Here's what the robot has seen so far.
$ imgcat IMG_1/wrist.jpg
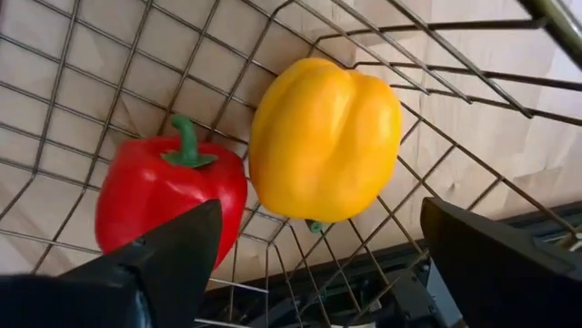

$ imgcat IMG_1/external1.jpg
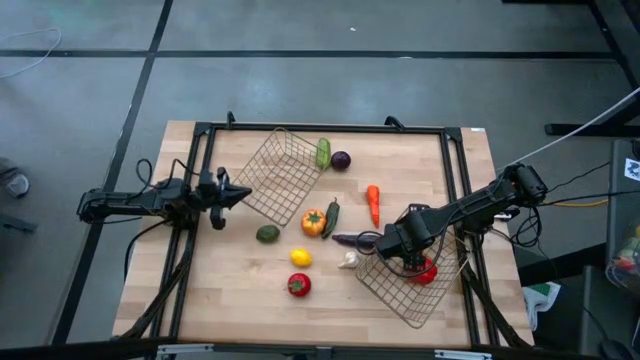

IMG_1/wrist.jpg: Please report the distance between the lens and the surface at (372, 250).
28.4 centimetres
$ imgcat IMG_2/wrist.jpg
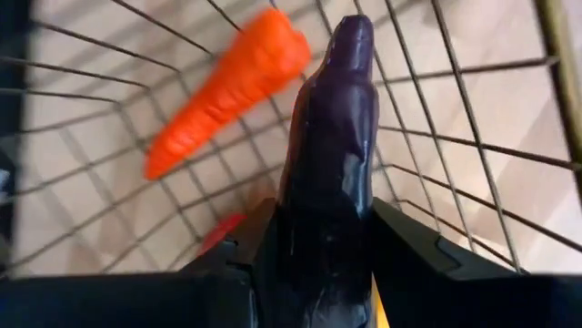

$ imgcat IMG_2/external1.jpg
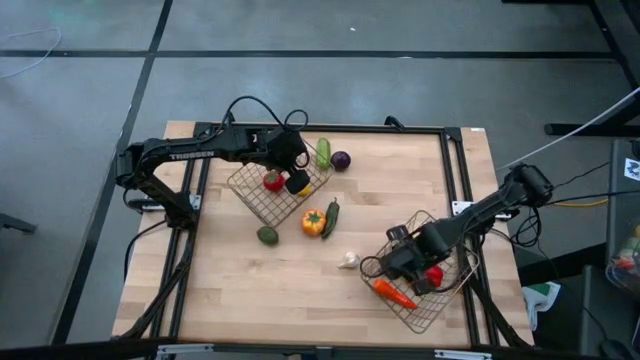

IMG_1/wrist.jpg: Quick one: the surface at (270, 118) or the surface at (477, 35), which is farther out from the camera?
the surface at (477, 35)
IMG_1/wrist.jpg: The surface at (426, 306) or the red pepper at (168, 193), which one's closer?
the red pepper at (168, 193)
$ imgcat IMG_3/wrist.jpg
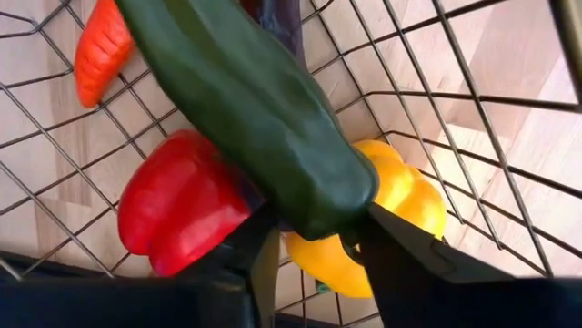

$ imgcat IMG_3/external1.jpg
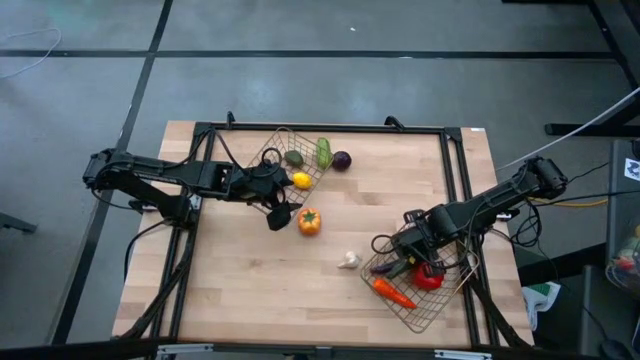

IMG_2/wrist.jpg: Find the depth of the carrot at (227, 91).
16.3 centimetres
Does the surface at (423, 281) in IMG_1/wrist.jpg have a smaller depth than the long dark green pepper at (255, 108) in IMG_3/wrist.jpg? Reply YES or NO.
NO
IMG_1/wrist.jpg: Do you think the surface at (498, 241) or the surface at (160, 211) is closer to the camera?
the surface at (498, 241)
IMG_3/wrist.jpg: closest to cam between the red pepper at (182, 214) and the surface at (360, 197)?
the surface at (360, 197)
